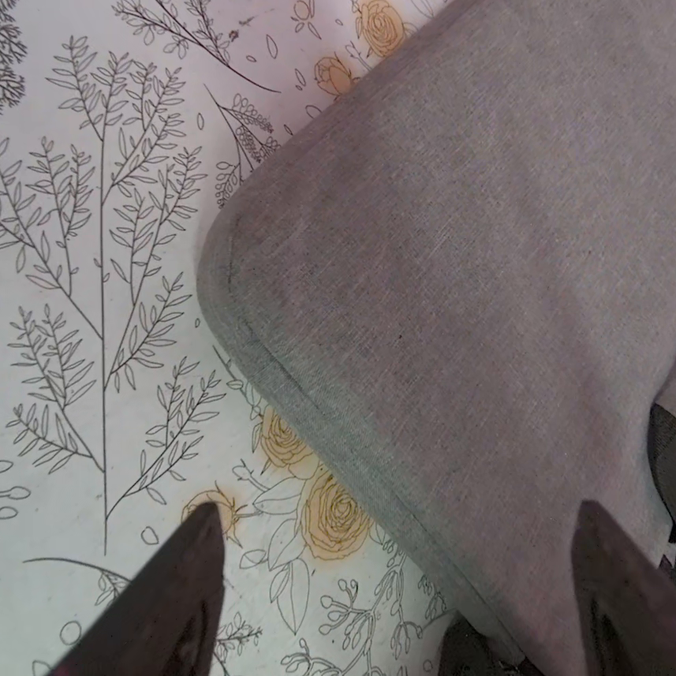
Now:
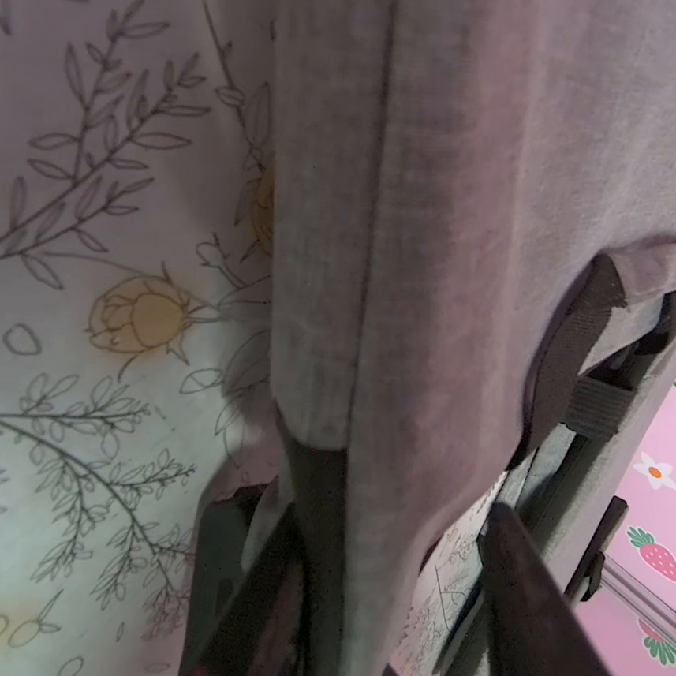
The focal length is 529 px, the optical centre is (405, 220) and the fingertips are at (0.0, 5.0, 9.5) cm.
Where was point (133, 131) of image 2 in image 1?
[190, 415]
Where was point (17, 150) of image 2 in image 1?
[141, 437]
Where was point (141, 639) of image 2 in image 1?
out of view
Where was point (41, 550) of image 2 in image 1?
out of view
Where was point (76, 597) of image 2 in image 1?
out of view
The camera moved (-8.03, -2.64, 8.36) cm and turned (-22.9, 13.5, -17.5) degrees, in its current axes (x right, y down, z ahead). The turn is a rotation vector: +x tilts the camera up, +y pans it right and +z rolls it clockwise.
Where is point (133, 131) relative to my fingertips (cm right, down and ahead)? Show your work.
Match in image 1: (190, 415)
Lens distortion: small
Without the rotation = (190, 415) rotated by (22.9, -13.5, 17.5) degrees = (17, 109)
Disparity in x = 17 - 133 = -116 px
Pixels from centre = 17 - 405 = -388 px
Depth = (focal length * move right - pixels from centre * move ahead) / disparity = (529 * (-8.03) - (-388) * 8.36) / (-116) = (-4247.87 - (-3243.68)) / (-116) = -1004.19 / (-116) = 8.7 cm
Right of the camera = (x - centre x) * depth / focal length = (133 - 405) * 8.7 / 529 = -4.5 cm
Down from the camera = (y - centre y) * depth / focal length = (131 - 220) * 8.7 / 529 = -1.5 cm
From the fingertips = (right, down, depth) - fingertips = (-4.5, -1.5, 8.7) - (0.0, 5.0, 9.5) = (-4.5, -6.5, -0.8) cm
Between the fingers? no
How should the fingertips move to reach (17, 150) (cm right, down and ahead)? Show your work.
Match in image 1: (141, 437)
Lens distortion: small
Without the rotation = (141, 437) rotated by (22.9, -13.5, 17.5) degrees = (-47, 116)
Disparity in x = -47 - 17 = -64 px
Pixels from centre = -47 - 405 = -452 px
Depth = (focal length * move right - pixels from centre * move ahead) / disparity = (529 * (-8.03) - (-452) * 8.36) / (-64) = (-4247.87 - (-3778.72)) / (-64) = -469.15 / (-64) = 7.3 cm
Right of the camera = (x - centre x) * depth / focal length = (17 - 405) * 7.3 / 529 = -5.4 cm
Down from the camera = (y - centre y) * depth / focal length = (150 - 220) * 7.3 / 529 = -1.0 cm
From the fingertips = (right, down, depth) - fingertips = (-5.4, -1.0, 7.3) - (0.0, 5.0, 9.5) = (-5.4, -6.0, -2.2) cm
Between the fingers? no
